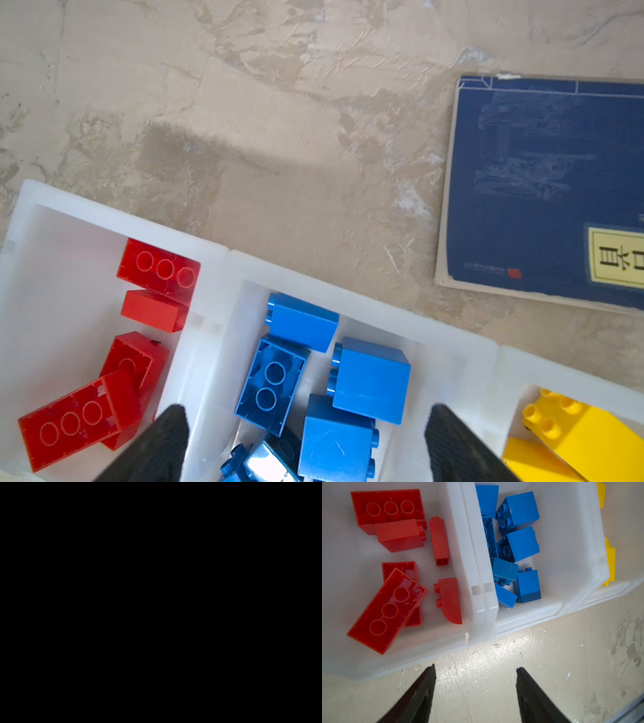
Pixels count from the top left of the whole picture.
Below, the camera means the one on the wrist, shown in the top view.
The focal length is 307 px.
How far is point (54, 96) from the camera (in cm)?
26.1
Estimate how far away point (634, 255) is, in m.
0.171
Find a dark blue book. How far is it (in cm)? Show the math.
Position in the image: (597, 193)
Edge pixels: (589, 307), (602, 81)
Size in pixels = √((602 - 589)² + (307 - 81)²) = 226 px
Physical size ≈ 13.0 cm
Depth = focal length · physical size / size in pixels = 307 · 13.0 / 226 = 17.7 cm
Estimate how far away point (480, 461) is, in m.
0.071
